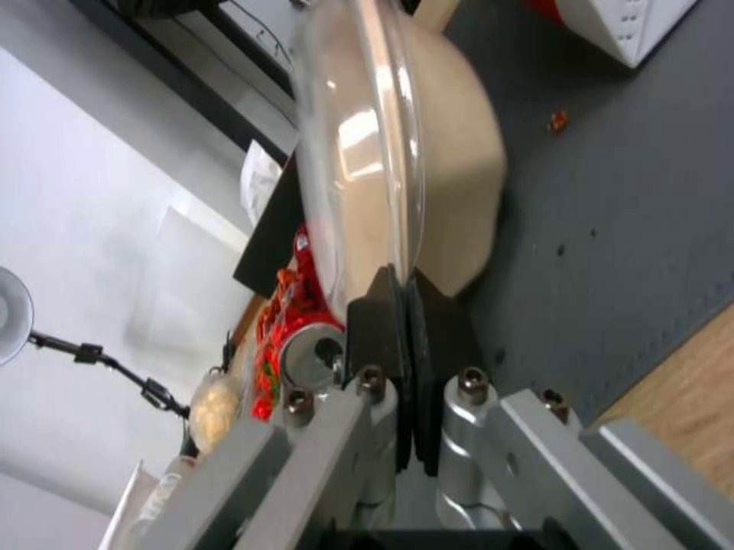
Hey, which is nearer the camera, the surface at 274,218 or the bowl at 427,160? bowl at 427,160
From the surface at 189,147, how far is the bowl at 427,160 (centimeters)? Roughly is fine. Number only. 83
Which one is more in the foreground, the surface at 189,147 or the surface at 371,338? surface at 371,338
